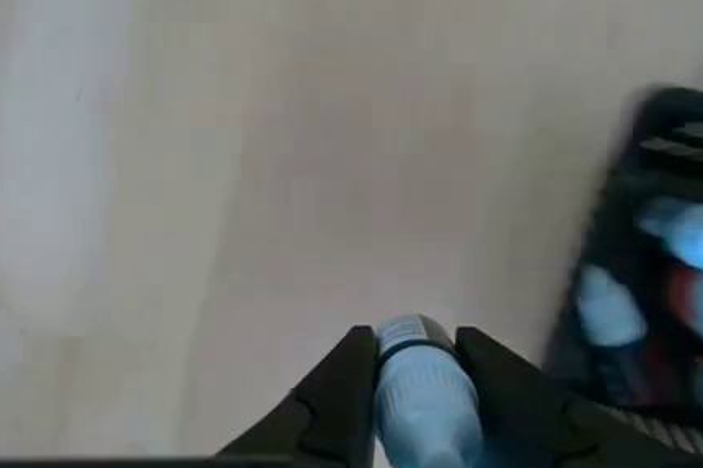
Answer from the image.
- How long would the white cap at (612, 320) be if I held it up to a ruler? Use centimetres. Roughly is fine. Leave out the unit.
= 3
- Looking at this photo, what's the depth of the white cap at (612, 320)? Use centimetres. Roughly is fine. Leave out the unit.
= 18
- Estimate the white cap at (612, 320)'s real width, not how big it looks in the image. Use centimetres. Roughly is fine. Leave out the unit.
= 2
